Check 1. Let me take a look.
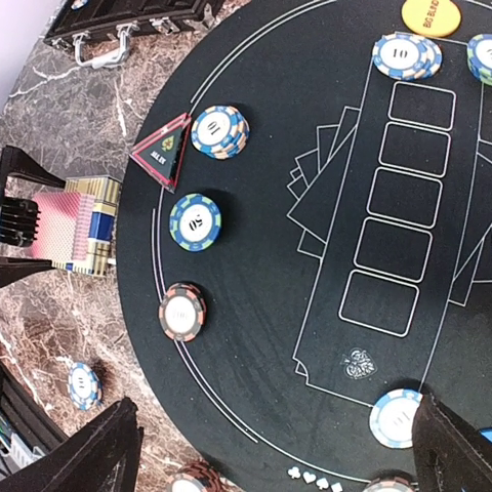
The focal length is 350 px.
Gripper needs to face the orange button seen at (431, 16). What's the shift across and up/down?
right: 4.9 inches; up: 6.3 inches
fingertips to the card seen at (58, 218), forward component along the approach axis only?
8.0 inches
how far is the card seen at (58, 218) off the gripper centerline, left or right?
left: 7.9 inches
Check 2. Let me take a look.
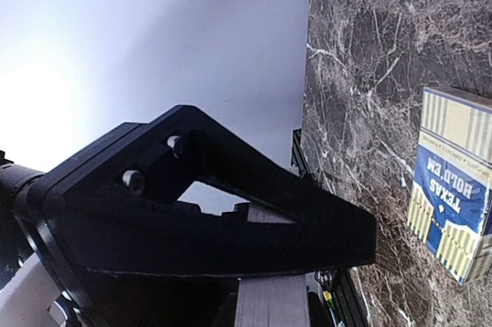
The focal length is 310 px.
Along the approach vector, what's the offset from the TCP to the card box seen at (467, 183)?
1.9 inches
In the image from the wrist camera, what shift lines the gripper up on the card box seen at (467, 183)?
right: 3.7 inches; up: 0.6 inches
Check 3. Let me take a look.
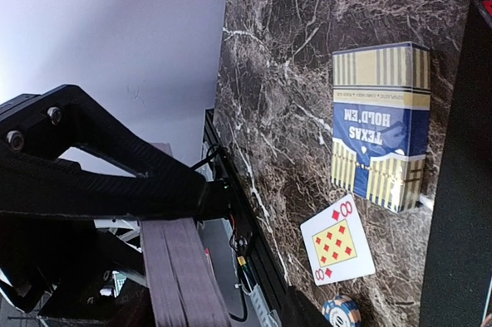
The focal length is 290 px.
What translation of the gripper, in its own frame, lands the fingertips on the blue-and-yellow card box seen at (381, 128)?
right: 3.5 inches; up: 1.7 inches; forward: 2.8 inches
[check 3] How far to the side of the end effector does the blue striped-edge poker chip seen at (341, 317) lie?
right: 3.7 inches
